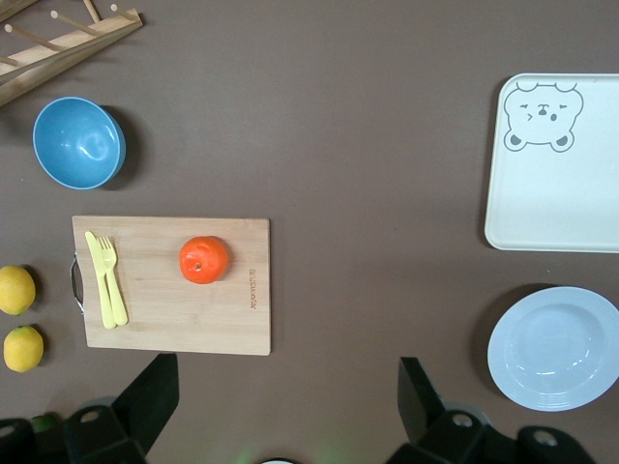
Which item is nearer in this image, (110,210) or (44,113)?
(44,113)

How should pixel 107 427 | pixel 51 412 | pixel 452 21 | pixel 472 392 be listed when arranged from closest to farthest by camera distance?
pixel 107 427
pixel 452 21
pixel 472 392
pixel 51 412

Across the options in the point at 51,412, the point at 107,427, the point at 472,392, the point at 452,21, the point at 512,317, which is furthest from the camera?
the point at 51,412

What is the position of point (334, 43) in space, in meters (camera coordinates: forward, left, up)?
(0.556, -0.032, 0.288)

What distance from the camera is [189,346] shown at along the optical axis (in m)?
0.655

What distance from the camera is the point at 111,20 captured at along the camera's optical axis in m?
0.547

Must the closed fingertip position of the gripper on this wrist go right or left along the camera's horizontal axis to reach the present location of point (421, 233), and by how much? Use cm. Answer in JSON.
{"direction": "right", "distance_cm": 18.6}

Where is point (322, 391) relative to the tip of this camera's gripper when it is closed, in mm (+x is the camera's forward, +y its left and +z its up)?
(507, -28, -216)

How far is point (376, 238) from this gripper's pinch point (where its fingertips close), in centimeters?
46.6

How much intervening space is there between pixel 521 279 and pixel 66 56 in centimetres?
79.4

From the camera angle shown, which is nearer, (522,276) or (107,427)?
(107,427)

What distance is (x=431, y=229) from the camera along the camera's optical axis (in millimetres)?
605

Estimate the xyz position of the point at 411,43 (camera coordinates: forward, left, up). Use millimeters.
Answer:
(551, -147, 285)

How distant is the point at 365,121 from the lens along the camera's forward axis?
0.577 metres

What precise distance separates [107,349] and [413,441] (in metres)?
0.698

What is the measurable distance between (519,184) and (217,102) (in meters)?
0.489

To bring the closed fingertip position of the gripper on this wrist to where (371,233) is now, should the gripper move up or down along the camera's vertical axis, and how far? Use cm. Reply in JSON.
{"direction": "up", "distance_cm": 6.7}

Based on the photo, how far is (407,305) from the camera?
0.633 meters

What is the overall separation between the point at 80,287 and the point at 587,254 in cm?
85.6

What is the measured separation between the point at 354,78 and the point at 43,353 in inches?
28.83

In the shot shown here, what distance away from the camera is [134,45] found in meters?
0.572

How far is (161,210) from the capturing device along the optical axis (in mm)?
621

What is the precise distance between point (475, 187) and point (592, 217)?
19.1 centimetres

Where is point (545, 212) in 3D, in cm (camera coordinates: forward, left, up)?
(58.7, -36.7, 3.8)

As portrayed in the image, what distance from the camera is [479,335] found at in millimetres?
638

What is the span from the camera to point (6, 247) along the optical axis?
648mm

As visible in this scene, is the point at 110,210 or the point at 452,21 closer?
the point at 452,21
